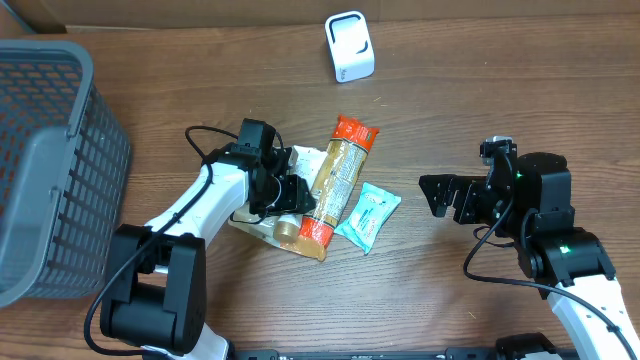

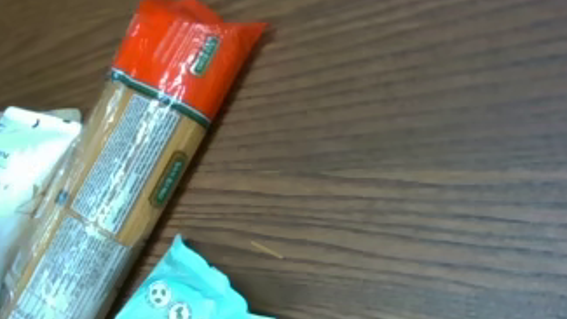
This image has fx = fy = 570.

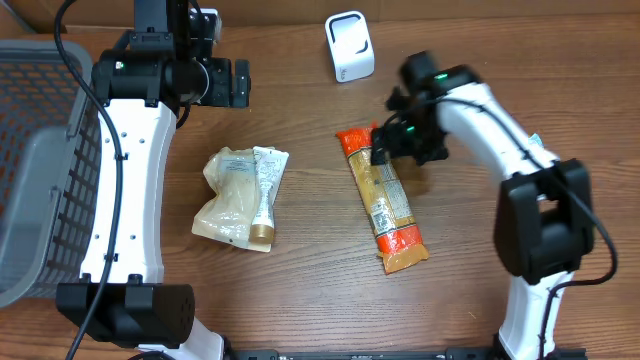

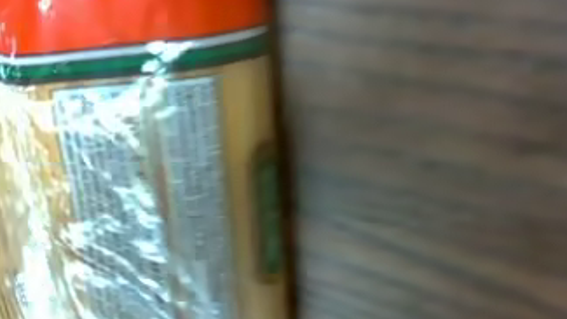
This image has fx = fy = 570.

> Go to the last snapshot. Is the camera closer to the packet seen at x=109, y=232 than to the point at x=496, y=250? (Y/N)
Y
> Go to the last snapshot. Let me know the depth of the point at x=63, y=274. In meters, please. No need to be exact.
Approximately 0.12 m
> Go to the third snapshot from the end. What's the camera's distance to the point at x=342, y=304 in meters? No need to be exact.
Approximately 0.27 m
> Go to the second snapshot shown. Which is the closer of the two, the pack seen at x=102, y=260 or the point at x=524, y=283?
The point at x=524, y=283
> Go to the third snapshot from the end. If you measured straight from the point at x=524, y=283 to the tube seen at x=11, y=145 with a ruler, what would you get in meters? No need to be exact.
Approximately 0.31 m
